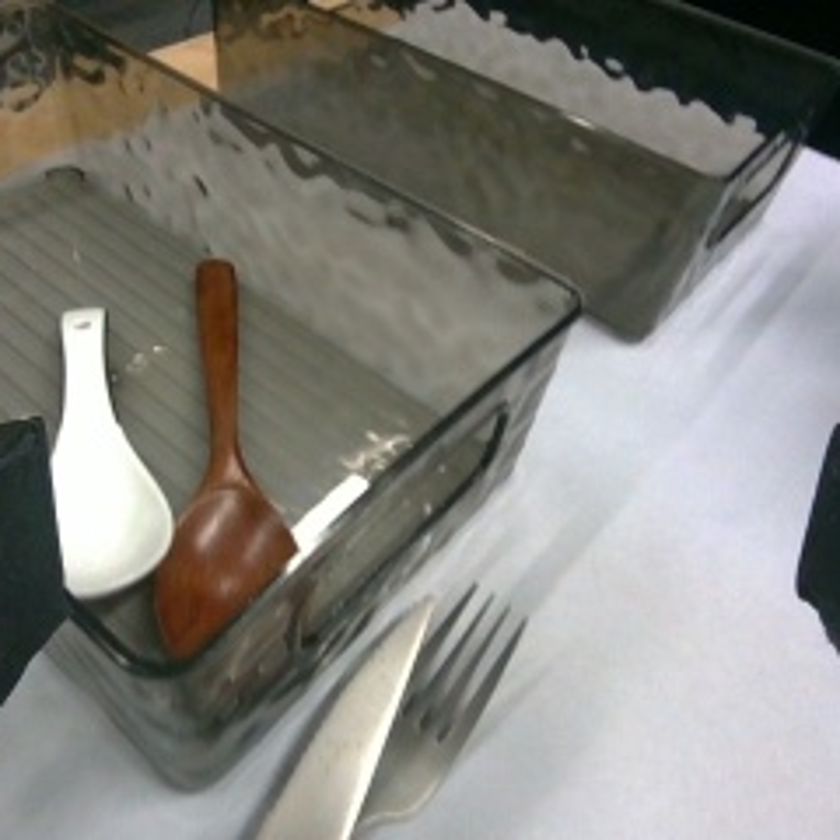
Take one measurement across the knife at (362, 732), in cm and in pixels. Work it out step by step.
Actual span ≈ 1.6 cm
Edge pixels: (327, 711), (384, 746)
Span in pixels = √((384 - 327)² + (746 - 711)²) = 67 px
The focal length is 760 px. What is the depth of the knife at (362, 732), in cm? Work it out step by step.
Depth = focal length · actual span / span in pixels = 760 · 1.6 / 67 = 18.1 cm
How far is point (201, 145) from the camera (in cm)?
28.7
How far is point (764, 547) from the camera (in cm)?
25.3
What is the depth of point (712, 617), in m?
0.23
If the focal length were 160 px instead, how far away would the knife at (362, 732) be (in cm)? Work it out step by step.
Depth = focal length · actual span / span in pixels = 160 · 1.6 / 67 = 3.8 cm
